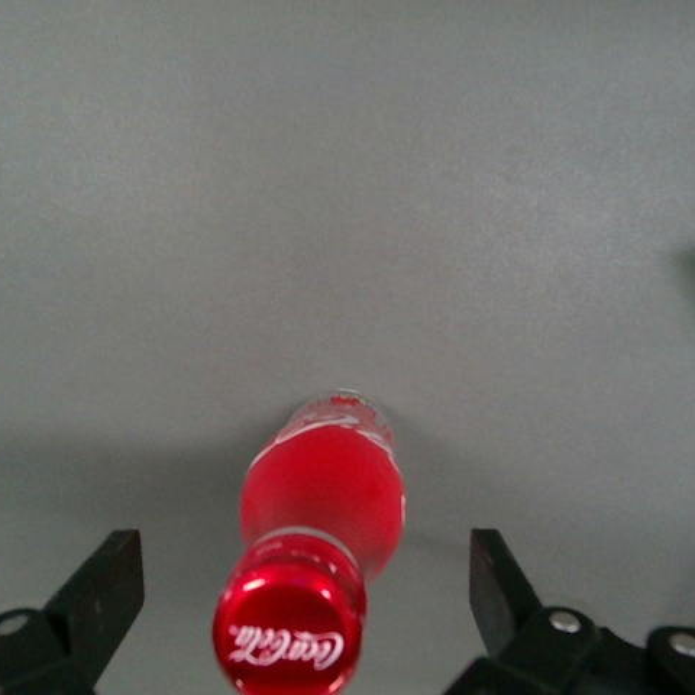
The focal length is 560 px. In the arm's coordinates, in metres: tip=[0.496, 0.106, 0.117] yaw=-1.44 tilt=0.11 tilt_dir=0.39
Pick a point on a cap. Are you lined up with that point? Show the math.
Cap: at (291, 633)
Going straight down, the gripper lands at: (300, 539)
Gap right in the image ≈ 0.003 m
Gap up in the image ≈ 0.002 m
Image right, in the arm's axes = (cos(yaw), sin(yaw)) = (cos(-1.44), sin(-1.44)) = (0.130, -0.991)
Image up, in the arm's axes = (-sin(yaw), cos(yaw)) = (0.991, 0.130)
Move = gap right · image right + gap up · image up = 0.003 · (0.130, -0.991) + 0.002 · (0.991, 0.130) = (0.002, -0.003) m
New position = tip + move = (0.496, 0.106) + (0.002, -0.003) = (0.498, 0.103) m
Distance to move = √(0.002² + (-0.003)²) = 0.004 m
Lined up (within 0.02 m)? 0.004 < 0.02, so yes
